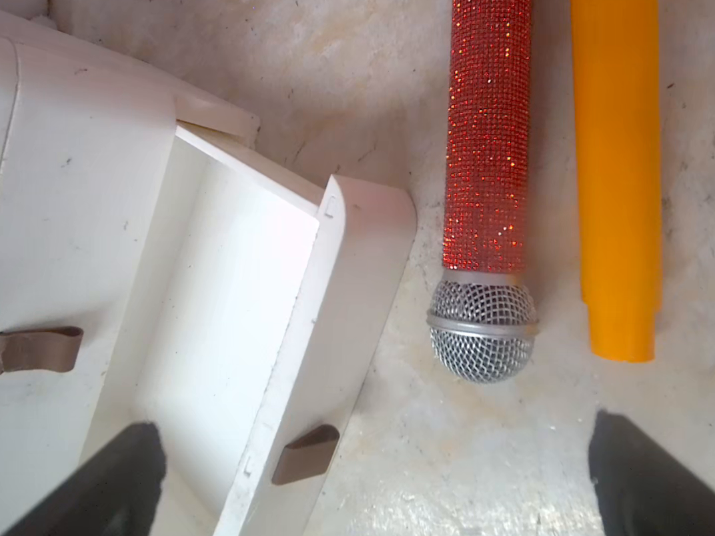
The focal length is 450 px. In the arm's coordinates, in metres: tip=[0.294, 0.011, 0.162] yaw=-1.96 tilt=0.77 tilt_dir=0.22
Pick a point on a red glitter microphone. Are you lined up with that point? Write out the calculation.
Red glitter microphone: pixel (484, 309)
Going straight down, the gripper lands at: (502, 367)
Error right in the image ≈ -0.005 m
Error up in the image ≈ 0.024 m
Image right, in the arm's axes = (cos(yaw), sin(yaw)) = (cos(-1.96), sin(-1.96)) = (-0.379, -0.925)
Image up, in the arm's axes = (-sin(yaw), cos(yaw)) = (0.925, -0.379)
Move = error right × image right + error up × image up = -0.005 × (-0.379, -0.925) + 0.024 × (0.925, -0.379) = (0.024, -0.004) m
Goal = tip + move = (0.294, 0.011) + (0.024, -0.004) = (0.318, 0.007) m
Length of the move = √(0.024² + (-0.004)²) = 0.024 m
Lined up (within 0.02 m)? 0.024 ≥ 0.02, so no
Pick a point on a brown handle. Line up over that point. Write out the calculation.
Brown handle: pixel (44, 348)
Going straight down, the gripper lands at: (502, 367)
Error right in the image ≈ -0.194 m
Error up in the image ≈ 0.002 m
Image right, in the arm's axes = (cos(yaw), sin(yaw)) = (cos(-1.96), sin(-1.96)) = (-0.379, -0.925)
Image up, in the arm's axes = (-sin(yaw), cos(yaw)) = (0.925, -0.379)
Move = error right × image right + error up × image up = -0.194 × (-0.379, -0.925) + 0.002 × (0.925, -0.379) = (0.075, 0.179) m
Goal = tip + move = (0.294, 0.011) + (0.075, 0.179) = (0.369, 0.190) m
Length of the move = √(0.075² + 0.179²) = 0.194 m
Lined up before the move (within 0.02 m)? 0.194 ≥ 0.02, so no
